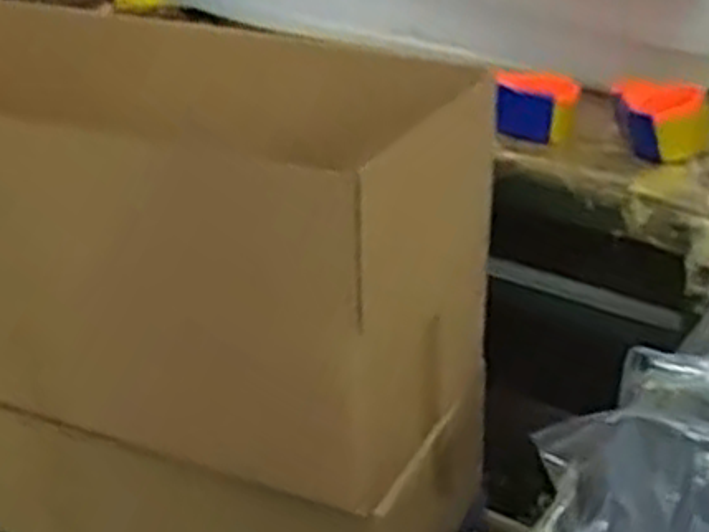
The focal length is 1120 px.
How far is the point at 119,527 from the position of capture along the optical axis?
49.27 inches

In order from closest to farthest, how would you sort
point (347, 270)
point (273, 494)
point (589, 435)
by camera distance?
point (589, 435)
point (347, 270)
point (273, 494)

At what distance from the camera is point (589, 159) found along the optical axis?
49.62 inches

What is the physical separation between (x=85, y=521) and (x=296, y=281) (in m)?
0.430

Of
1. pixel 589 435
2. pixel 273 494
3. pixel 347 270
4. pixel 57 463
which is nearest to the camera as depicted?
pixel 589 435

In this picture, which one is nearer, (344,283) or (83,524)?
(344,283)

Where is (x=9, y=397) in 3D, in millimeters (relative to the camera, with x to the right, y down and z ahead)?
(-392, 150, 1269)

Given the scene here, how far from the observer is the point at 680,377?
33.28 inches

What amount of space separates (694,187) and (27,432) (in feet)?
2.554

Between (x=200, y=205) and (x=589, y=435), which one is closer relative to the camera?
(x=589, y=435)

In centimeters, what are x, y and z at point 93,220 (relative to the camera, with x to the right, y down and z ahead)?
(-28.5, -4.8, 123.4)

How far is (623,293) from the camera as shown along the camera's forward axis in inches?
49.98

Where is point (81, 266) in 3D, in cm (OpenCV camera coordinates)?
(-30.1, 0.2, 124.4)

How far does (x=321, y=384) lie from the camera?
1.059 metres

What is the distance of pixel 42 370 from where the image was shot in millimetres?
1261

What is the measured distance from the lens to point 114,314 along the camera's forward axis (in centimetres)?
122.3

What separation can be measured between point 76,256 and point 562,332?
0.584 m

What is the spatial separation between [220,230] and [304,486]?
0.882 ft

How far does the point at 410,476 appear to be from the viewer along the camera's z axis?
114.1 centimetres

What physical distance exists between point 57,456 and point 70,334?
0.140 meters

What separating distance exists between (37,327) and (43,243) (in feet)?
0.312

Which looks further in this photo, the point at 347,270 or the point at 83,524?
the point at 83,524

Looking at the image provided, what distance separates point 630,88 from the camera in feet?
4.285
